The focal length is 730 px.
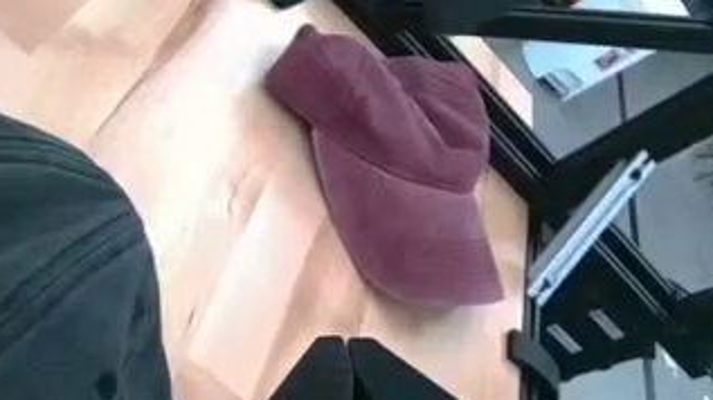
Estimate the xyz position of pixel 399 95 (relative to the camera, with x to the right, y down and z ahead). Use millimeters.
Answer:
(26, -67, 479)

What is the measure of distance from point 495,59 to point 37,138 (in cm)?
61.6

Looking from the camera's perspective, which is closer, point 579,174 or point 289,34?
point 289,34

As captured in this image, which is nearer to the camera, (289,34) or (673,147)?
(289,34)

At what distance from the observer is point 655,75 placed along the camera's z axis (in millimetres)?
4188

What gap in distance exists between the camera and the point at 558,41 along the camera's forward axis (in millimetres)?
582

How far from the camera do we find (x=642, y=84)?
4109 millimetres

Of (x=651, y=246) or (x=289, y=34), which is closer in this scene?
(x=289, y=34)

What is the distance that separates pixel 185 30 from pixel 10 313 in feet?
0.930

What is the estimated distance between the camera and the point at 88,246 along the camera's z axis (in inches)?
8.49

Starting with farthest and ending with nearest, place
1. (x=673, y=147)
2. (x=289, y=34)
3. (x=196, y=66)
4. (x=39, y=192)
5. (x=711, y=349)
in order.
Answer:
(x=711, y=349) → (x=673, y=147) → (x=289, y=34) → (x=196, y=66) → (x=39, y=192)

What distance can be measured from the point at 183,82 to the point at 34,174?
0.683 ft

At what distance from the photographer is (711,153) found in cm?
522.6

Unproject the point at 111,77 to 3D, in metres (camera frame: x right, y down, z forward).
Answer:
(-0.129, -0.065, 0.377)

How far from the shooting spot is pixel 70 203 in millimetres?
222

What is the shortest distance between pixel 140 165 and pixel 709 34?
43.0 centimetres

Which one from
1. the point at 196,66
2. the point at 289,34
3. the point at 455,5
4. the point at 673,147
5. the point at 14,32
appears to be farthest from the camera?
the point at 673,147

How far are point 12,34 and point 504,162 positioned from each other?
441mm

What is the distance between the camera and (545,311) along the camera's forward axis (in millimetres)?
738

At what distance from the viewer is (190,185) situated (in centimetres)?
38.1

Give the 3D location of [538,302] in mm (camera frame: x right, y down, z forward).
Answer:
(146, 84, 604)

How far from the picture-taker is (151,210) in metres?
0.354

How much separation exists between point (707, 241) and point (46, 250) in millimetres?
4725
